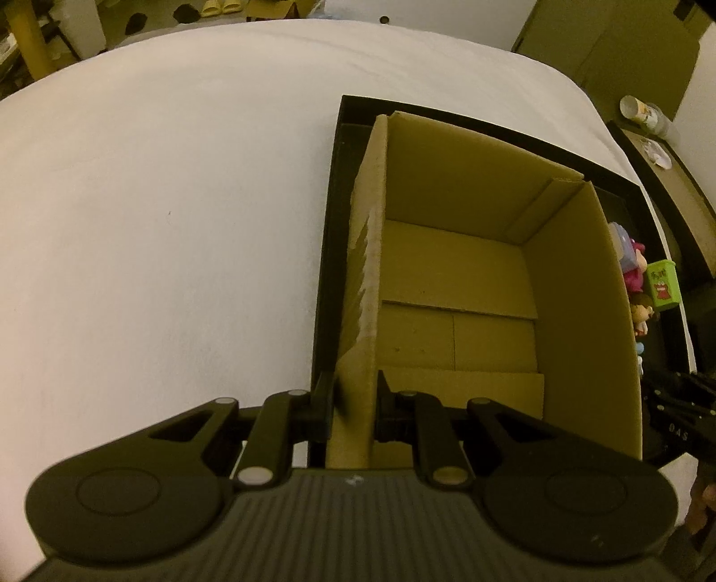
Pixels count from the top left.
From where this photo was taken, how far away is the white cloth-covered table at (156,224)?
[a] 12 centimeters
[b] 49 centimeters
[c] 24 centimeters
[c]

Is the point at (584,131) or the point at (495,175) the nearer one?
[a] the point at (584,131)
[b] the point at (495,175)
[b]

What distance is the point at (316,324) from the camera at?
[a] 13 centimeters
[b] 32 centimeters
[c] 20 centimeters
[c]

